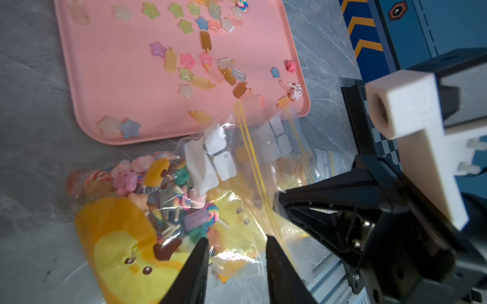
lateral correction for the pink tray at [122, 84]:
left
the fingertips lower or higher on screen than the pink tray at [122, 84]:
lower
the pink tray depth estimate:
0.204 m
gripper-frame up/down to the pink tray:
0.060 m up
